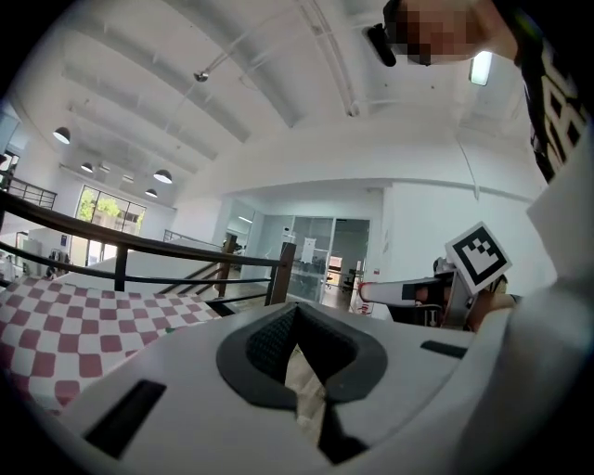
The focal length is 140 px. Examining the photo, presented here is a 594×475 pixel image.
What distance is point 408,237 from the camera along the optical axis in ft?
4.003

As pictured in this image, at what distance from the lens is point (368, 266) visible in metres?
2.476

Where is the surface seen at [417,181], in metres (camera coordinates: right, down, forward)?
(1.358, -0.620, 1.237)

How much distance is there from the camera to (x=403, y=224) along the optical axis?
1269 mm

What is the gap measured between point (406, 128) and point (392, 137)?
30.6 centimetres

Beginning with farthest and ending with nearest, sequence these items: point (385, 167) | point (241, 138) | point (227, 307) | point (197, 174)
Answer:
point (197, 174) → point (241, 138) → point (227, 307) → point (385, 167)

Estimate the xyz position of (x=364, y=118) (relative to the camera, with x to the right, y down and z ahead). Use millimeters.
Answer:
(1072, -1878, 1710)

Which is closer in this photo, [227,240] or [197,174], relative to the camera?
[227,240]

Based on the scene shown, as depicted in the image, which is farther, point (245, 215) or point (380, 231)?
point (245, 215)

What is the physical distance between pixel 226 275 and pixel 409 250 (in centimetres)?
291.9

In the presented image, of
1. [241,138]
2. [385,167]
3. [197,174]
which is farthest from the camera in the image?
[197,174]

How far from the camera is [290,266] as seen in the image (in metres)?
1.904

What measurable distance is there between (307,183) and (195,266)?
233.4 centimetres

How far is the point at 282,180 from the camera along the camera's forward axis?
7.048 ft

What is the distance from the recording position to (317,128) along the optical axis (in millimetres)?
2093

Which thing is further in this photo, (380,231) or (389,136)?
(380,231)

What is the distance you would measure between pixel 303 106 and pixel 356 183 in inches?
72.85

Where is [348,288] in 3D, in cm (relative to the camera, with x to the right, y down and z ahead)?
(171.9, 176.6, 434.7)

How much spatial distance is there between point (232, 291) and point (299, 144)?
3505 millimetres

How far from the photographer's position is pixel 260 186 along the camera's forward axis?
7.876 ft

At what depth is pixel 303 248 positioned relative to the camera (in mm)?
3948

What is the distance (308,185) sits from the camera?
6.657 ft

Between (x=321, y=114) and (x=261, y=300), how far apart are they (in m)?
4.162
